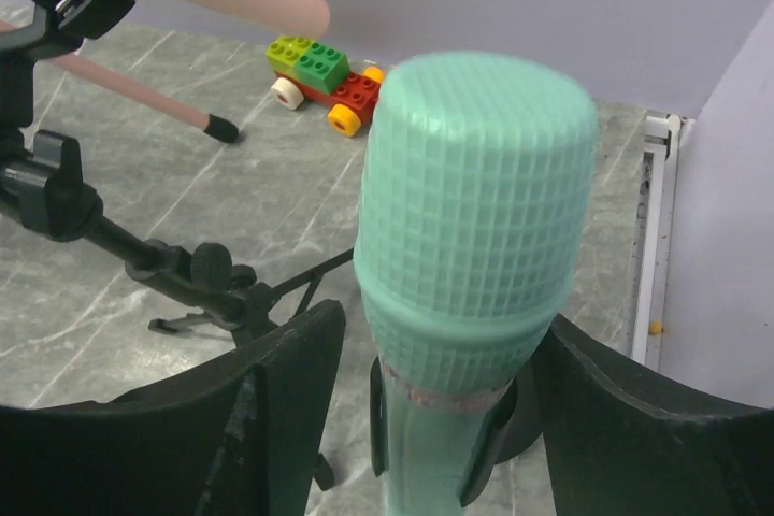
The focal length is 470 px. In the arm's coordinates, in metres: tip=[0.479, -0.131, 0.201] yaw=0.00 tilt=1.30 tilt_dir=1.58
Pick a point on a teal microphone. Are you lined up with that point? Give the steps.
Teal microphone: pixel (474, 205)
Going straight down, the gripper lands at: (432, 314)
Error right in the image ≈ 0.013 m
Error up in the image ≈ -0.011 m (as if seen from straight overhead; perspective puts the point's pixel above the landing spot)
Image right, in the arm's axes = (cos(yaw), sin(yaw)) = (cos(0.00), sin(0.00)) = (1.000, 0.000)
Image up, in the arm's axes = (-sin(yaw), cos(yaw)) = (0.000, 1.000)
Move = error right × image right + error up × image up = 0.013 × (1.000, 0.000) + (-0.011) × (0.000, 1.000) = (0.013, -0.011) m
New position = tip + move = (0.479, -0.131) + (0.013, -0.011) = (0.492, -0.142) m
Length of the move = √(0.013² + (-0.011)²) = 0.017 m
Lined up (within 0.02 m)? 0.017 < 0.02, so yes
